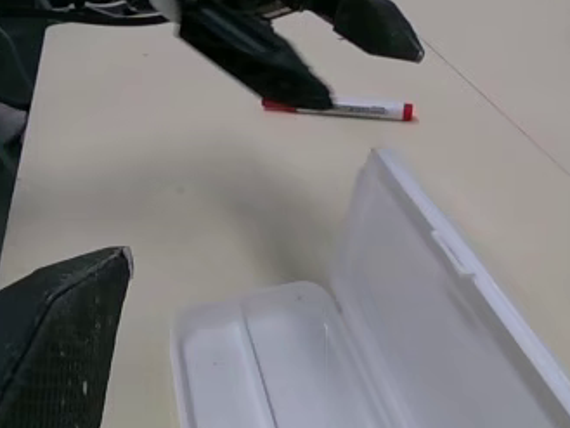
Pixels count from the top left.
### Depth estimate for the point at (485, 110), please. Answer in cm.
The depth is 56.6 centimeters.

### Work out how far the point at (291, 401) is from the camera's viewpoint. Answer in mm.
Estimated at 323 millimeters.

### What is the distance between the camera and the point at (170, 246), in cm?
It's roughly 42.6 centimeters from the lens.

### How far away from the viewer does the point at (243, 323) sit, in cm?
Roughly 36.5 centimeters.

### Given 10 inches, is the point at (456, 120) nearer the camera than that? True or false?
False

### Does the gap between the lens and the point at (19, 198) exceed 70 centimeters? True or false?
False

